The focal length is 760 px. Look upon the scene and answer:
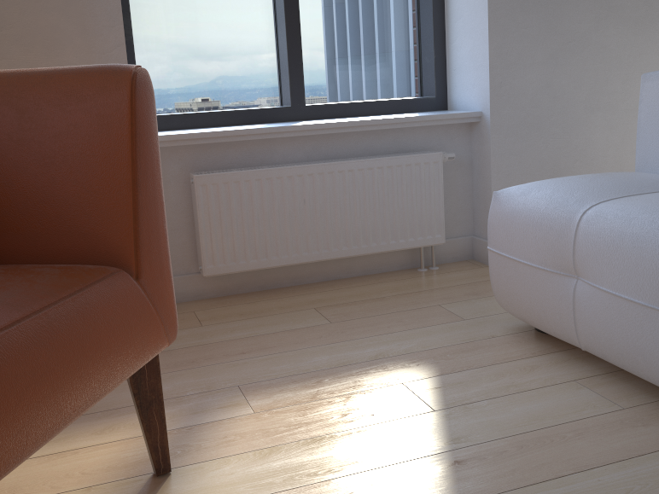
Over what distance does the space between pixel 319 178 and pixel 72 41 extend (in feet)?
3.05

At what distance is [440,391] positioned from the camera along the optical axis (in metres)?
1.82

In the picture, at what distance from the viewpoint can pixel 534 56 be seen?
9.35ft

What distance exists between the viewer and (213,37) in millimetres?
2911

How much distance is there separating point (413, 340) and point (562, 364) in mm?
433

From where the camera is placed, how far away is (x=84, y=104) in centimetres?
134

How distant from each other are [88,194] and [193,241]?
1.38 meters

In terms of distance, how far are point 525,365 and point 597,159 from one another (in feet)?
4.59

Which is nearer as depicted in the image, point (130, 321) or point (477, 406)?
point (130, 321)

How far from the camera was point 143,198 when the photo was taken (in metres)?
1.36

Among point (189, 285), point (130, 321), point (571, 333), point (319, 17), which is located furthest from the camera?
point (319, 17)

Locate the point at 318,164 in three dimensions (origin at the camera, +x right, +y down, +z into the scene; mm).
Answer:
(-38, -296, 2695)

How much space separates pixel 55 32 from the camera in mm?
2307

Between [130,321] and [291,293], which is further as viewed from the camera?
[291,293]

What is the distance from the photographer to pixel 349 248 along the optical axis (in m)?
2.79

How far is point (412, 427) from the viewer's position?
1.64 meters

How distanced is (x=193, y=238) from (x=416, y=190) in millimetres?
845

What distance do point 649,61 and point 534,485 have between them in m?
2.23

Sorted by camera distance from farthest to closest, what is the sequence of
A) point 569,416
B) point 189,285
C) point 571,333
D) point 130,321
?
point 189,285
point 571,333
point 569,416
point 130,321

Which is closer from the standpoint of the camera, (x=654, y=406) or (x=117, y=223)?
(x=117, y=223)

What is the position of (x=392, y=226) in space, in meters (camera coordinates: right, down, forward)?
(0.24, -0.08, 2.84)

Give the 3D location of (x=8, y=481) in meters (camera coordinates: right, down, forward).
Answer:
(-0.64, 0.47, 1.53)

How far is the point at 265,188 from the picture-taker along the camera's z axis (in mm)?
2649
